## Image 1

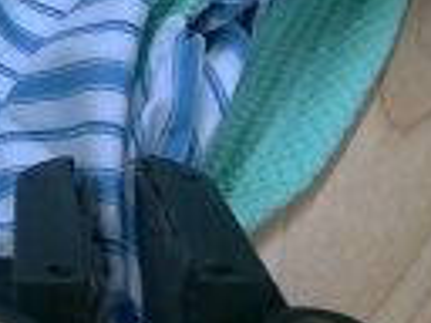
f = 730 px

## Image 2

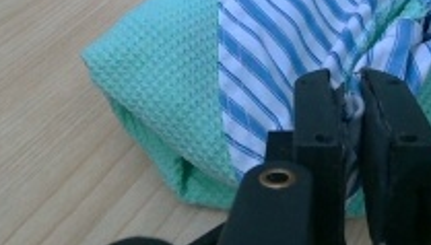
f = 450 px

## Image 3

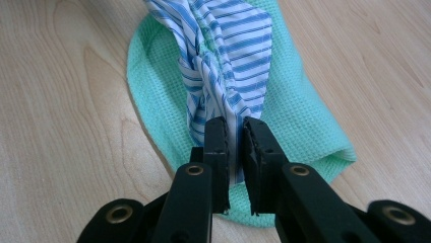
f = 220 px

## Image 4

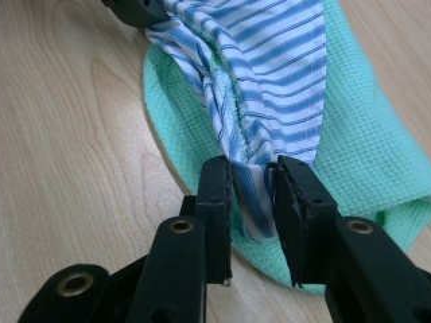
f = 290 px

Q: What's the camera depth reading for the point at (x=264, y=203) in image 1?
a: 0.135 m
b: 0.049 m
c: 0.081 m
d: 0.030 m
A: a: 0.135 m
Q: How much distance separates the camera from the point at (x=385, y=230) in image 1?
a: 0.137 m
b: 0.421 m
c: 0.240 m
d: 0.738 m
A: a: 0.137 m
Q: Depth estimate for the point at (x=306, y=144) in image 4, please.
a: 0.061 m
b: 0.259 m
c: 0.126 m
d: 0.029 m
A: c: 0.126 m
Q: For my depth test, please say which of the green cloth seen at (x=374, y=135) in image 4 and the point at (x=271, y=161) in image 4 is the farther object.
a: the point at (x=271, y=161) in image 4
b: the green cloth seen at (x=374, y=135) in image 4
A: b: the green cloth seen at (x=374, y=135) in image 4
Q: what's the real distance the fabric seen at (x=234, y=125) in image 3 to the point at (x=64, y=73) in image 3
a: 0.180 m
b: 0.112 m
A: b: 0.112 m
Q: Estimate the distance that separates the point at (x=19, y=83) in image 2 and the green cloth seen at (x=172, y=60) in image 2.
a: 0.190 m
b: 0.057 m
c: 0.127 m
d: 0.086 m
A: d: 0.086 m
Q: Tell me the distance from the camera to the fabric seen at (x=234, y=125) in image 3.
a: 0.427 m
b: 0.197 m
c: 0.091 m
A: c: 0.091 m
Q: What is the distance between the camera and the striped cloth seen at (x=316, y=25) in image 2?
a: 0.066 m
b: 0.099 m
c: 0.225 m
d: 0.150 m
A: d: 0.150 m
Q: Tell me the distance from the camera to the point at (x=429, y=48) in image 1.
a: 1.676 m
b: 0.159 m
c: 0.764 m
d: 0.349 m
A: b: 0.159 m
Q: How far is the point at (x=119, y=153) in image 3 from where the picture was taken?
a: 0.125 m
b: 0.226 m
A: a: 0.125 m
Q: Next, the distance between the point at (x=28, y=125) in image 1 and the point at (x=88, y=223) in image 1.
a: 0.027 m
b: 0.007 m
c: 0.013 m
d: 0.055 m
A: a: 0.027 m
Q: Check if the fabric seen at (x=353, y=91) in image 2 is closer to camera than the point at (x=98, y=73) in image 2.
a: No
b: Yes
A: b: Yes
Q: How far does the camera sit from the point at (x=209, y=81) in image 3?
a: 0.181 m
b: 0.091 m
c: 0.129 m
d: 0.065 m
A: b: 0.091 m
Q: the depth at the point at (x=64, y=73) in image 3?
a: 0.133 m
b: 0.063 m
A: a: 0.133 m
